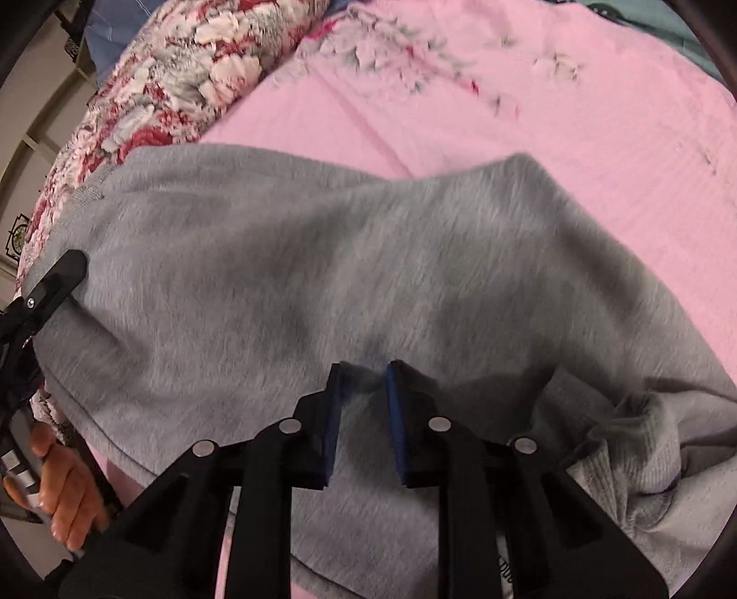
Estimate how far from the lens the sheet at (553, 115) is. around 5.3 inches
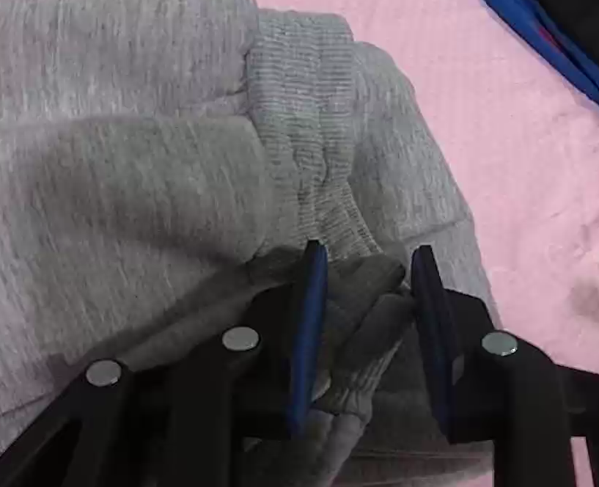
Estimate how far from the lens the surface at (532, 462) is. around 2.0 inches
